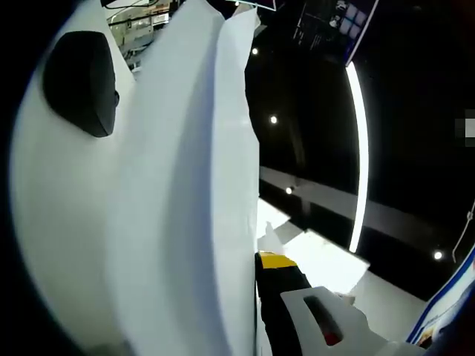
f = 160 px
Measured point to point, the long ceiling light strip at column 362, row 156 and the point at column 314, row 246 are 2.16 meters apart.
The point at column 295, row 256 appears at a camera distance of 2.78 meters.
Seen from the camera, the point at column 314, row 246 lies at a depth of 2.86 meters.
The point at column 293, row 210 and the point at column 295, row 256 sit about 1.46 meters from each other.
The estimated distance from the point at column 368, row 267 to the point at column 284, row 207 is 2.90 meters.
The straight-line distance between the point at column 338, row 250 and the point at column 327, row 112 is 2.54 meters.
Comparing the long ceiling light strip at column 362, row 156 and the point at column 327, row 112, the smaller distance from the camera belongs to the long ceiling light strip at column 362, row 156.
